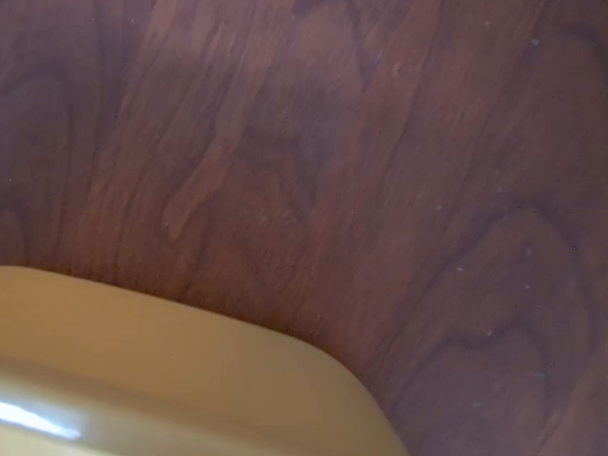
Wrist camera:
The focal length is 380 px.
Tell me how far into the scene the point at [133, 205] sits, measured from the camera.
about 3.9 inches
I'd like the distance from the camera to the point at [518, 262].
about 4.5 inches
Distance of the point at [114, 92] from the lens?
about 3.7 inches
How far away from the viewer does the point at [417, 421] sit?
about 4.6 inches
